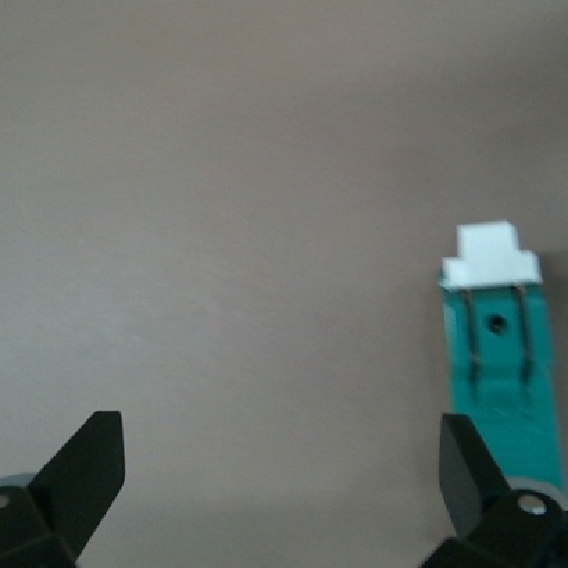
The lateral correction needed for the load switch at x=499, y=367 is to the right.
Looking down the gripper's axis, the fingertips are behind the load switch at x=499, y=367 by 0.062 meters.
